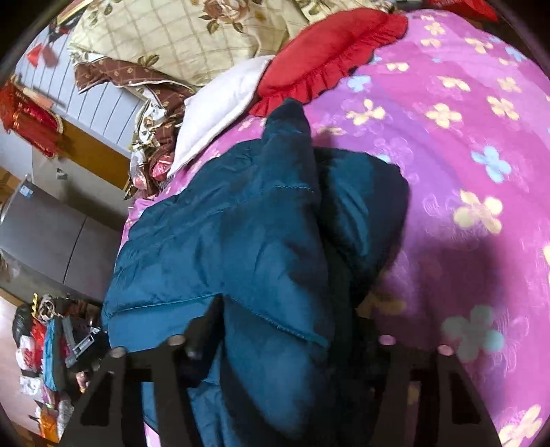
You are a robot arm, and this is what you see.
Range to the spot at pixel (224, 303)?
Around 105 mm
Relative to the camera, is the spot at pixel (266, 79) farther off than the spot at pixel (223, 366)?
Yes
what depth is the spot at pixel (339, 275) at
Around 102 mm
the camera and the spot at pixel (352, 129) more than 260 mm apart?
No
how far away is the spot at pixel (223, 366) from the spot at pixel (352, 129)
Around 241 mm
Quick one: the spot at pixel (102, 230) or the spot at pixel (318, 391), which is farther out from the camera?
The spot at pixel (102, 230)
